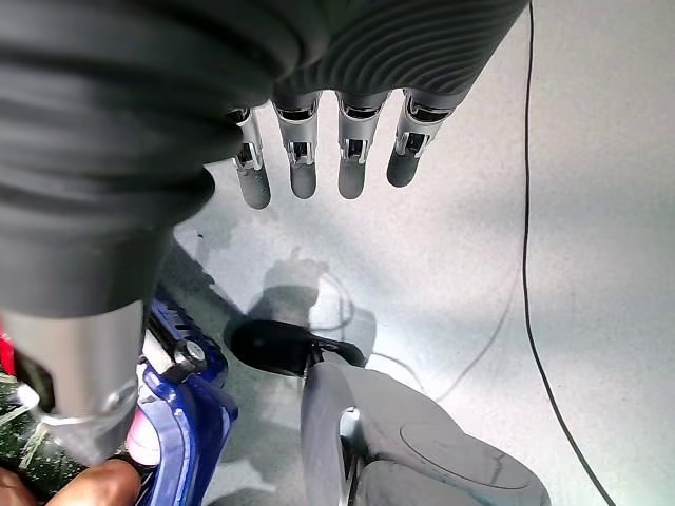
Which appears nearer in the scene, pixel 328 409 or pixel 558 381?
pixel 328 409

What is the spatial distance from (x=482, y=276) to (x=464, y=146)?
0.226 m

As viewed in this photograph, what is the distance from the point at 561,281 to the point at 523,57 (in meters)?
0.403

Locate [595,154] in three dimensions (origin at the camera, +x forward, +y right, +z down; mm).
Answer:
(578, 475, -199)

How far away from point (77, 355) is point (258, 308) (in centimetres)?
48.1

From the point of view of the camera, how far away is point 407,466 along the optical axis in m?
0.162

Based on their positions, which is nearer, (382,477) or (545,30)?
(382,477)

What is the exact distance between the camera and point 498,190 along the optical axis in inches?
22.31

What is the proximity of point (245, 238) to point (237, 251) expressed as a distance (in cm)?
2.4

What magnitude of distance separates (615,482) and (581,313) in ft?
0.865

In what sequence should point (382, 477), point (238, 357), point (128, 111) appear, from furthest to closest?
point (238, 357), point (382, 477), point (128, 111)

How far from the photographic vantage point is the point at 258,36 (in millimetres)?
45

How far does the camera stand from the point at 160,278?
0.528m

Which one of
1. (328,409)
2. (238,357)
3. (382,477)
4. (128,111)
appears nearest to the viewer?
(128,111)

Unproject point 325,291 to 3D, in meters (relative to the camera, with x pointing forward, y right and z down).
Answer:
(0.543, 0.007, 0.036)

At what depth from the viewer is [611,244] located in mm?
560

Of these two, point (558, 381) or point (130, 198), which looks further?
point (558, 381)

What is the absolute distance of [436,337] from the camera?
538 millimetres

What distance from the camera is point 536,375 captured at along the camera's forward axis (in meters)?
0.533

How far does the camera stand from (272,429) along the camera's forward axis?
19.95 inches

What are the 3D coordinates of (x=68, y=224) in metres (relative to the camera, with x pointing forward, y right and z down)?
(0.044, -0.034, -0.006)

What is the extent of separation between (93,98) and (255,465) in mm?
565

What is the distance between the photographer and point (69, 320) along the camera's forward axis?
5.6cm
